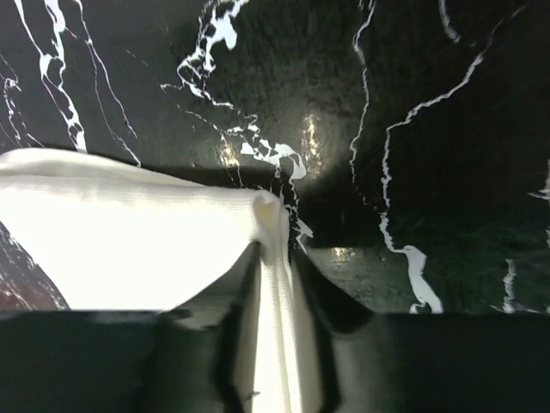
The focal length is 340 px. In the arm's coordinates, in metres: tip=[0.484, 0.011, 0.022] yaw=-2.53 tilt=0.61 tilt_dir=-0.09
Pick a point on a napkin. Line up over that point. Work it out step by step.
Napkin: pixel (126, 237)
Going straight down, the gripper lands at: (279, 248)
Offset right in the image ≈ -0.099 m
Offset up in the image ≈ -0.019 m (as if seen from straight overhead; perspective puts the point's pixel above the landing spot)
Image right, in the arm's axes = (cos(yaw), sin(yaw)) = (cos(-2.53), sin(-2.53)) = (-0.819, -0.574)
Image up, in the arm's axes = (-sin(yaw), cos(yaw)) = (0.574, -0.819)
Move = offset right × image right + offset up × image up = -0.099 × (-0.819, -0.574) + (-0.019) × (0.574, -0.819) = (0.070, 0.072) m
Goal = tip + move = (0.484, 0.011) + (0.070, 0.072) = (0.554, 0.083) m
Length of the move = √(0.070² + 0.072²) = 0.100 m
Already lined up (within 0.02 m)? 0.100 ≥ 0.02, so no
